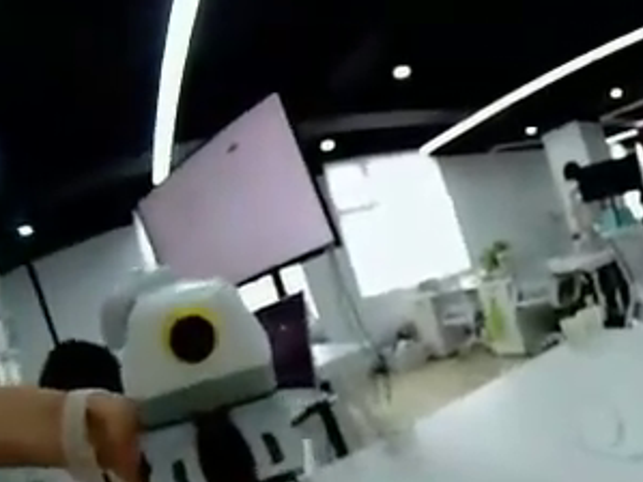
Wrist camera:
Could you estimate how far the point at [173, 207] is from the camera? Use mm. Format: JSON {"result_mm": 1164}
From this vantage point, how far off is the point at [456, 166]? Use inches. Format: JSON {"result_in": 237.0}
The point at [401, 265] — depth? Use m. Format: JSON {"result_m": 5.586}
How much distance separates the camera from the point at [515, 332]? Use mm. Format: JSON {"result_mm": 3823}
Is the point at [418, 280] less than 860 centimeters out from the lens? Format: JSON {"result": true}
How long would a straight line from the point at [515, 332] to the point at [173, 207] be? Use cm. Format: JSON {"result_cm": 353.7}
